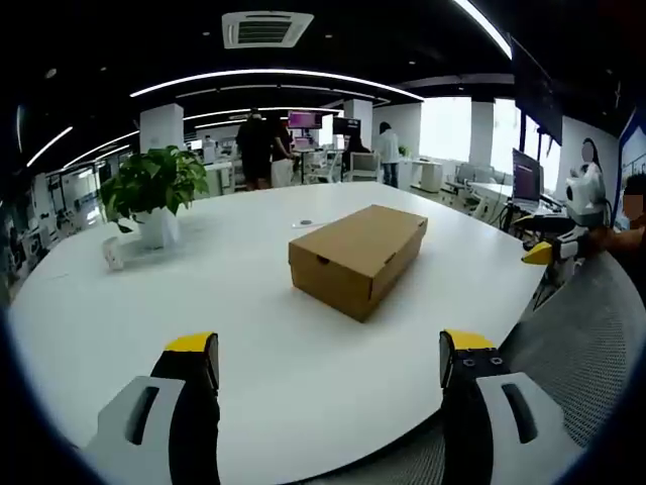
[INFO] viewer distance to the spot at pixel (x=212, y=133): 5.457 m
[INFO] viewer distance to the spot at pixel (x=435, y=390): 0.193 m
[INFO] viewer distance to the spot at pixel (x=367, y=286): 0.275 m
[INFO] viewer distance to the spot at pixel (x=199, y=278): 0.395 m
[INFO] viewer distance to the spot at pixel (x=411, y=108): 5.238 m
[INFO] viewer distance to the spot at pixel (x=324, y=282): 0.328 m
